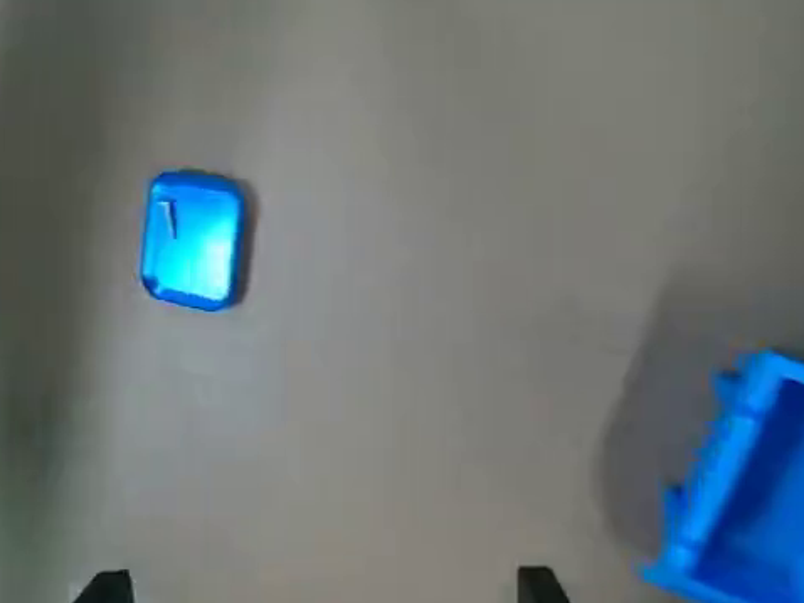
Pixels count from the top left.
Question: How far across, left or right, is the small blue tray at (786, 517) from the jaws? Use a full sentence.
Answer: The lateral shift required before the jaws line up with the small blue tray at (786, 517) is 28.9 centimetres right.

Question: Distance the end effector must still advance to draw even with the small blue tray at (786, 517)? Use a full sentence.
Answer: The approach depth from the fingertips to the small blue tray at (786, 517) is about 27.1 centimetres.

